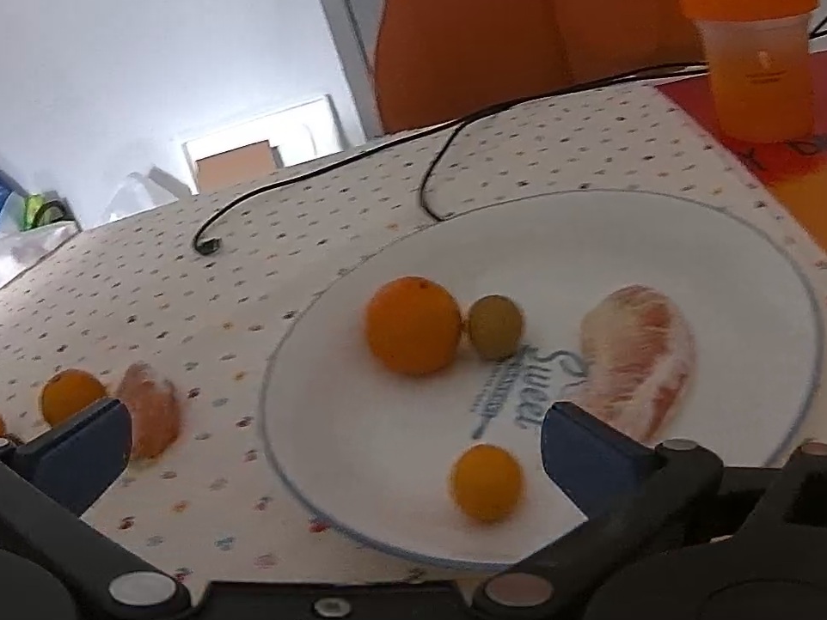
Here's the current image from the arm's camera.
Q: If the peeled pomelo segment should be pushed away from the small green fruit seen at <496, 325>, do the fingers go on its right or left side in the camera image?
A: Left.
Q: If a strip of tape covers one side edge of the picture far enough to hide the small green fruit seen at <496, 325> but not the peeled pomelo segment, which edge is it on: right or left?
A: Left.
Q: A crop window starts centred on the image; to bring it closer to the orange-lidded jar, should it slide right or left?
A: Right.
Q: If you push the orange-lidded jar toward the centre of the photo, on which side of it are you, left or right?
A: Right.
Q: Suppose the lens is sharp at the distance of the orange-lidded jar. Is the peeled pomelo segment blurry from being behind the focus or in front of the focus?
A: In front of the focus.
